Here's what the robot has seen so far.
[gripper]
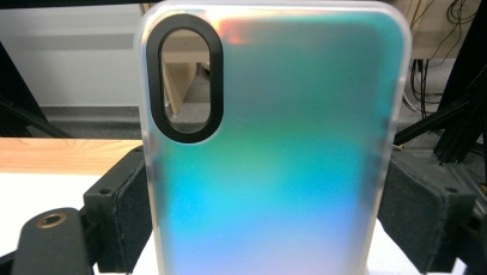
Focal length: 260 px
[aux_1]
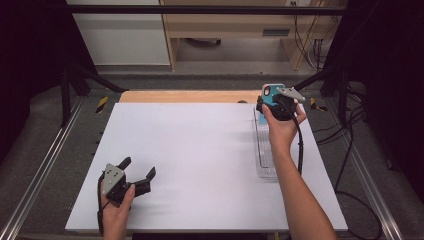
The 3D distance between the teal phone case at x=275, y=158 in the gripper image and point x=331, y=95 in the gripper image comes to 0.9in.
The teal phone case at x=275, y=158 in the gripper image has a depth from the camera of 2.8in.
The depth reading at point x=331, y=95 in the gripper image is 2.6in.
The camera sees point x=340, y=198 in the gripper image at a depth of 3.1in.
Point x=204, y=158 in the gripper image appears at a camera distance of 2.8in.
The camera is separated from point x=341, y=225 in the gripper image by 3.2in.
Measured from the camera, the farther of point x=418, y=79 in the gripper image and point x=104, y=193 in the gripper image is point x=418, y=79 in the gripper image.
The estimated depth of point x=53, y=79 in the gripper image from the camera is 56.8in.
